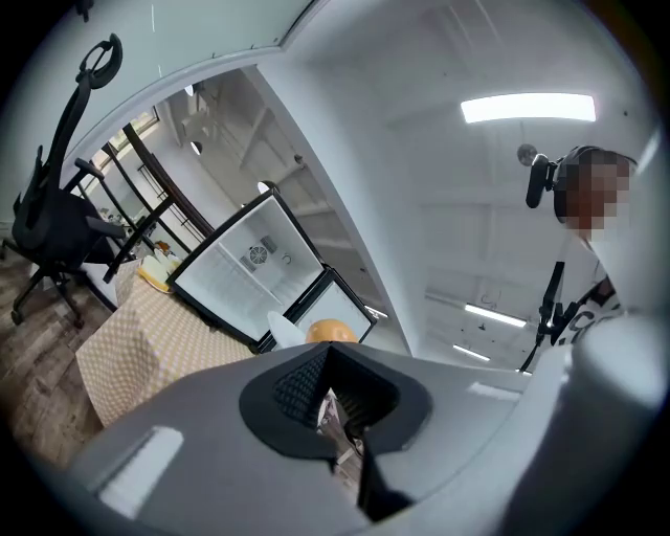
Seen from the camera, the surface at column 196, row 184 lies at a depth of 333 cm.
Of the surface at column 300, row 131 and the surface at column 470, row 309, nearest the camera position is the surface at column 300, row 131.
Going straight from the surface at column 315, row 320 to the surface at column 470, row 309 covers 339 cm.
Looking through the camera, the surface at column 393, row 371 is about 7 cm away.
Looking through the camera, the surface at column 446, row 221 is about 244 cm away.
